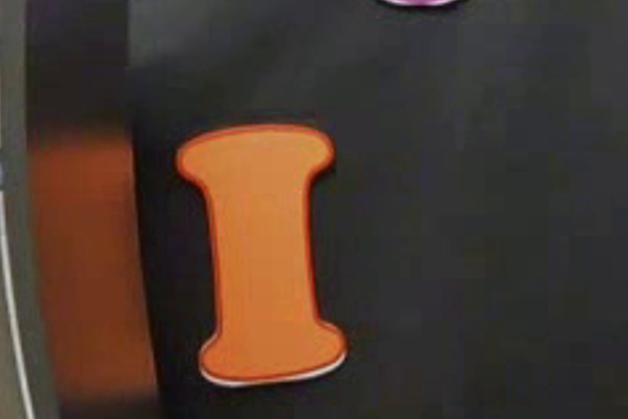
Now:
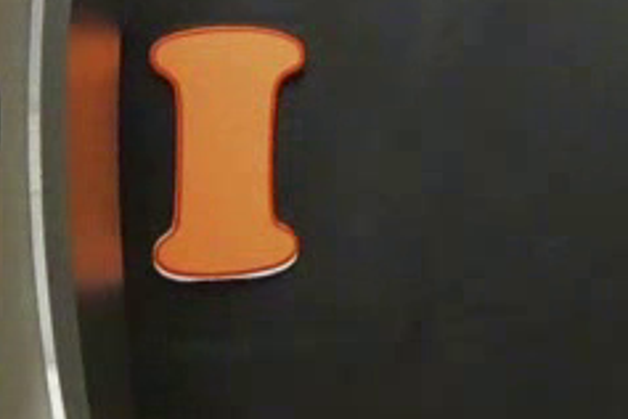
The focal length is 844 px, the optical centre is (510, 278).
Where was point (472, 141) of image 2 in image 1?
[517, 220]
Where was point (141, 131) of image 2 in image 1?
[170, 239]
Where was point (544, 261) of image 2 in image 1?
[604, 338]
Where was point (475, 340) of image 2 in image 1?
out of view
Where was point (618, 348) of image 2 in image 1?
out of view
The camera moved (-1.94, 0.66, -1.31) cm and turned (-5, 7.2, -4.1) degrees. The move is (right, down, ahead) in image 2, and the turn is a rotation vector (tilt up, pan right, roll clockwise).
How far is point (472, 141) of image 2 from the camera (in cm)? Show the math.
In image 1: (517, 220)
Lens distortion: too large to triangulate
Depth ≈ 32.2 cm
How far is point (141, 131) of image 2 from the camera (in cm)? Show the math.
In image 1: (170, 239)
Lens distortion: too large to triangulate
Depth ≈ 27.4 cm
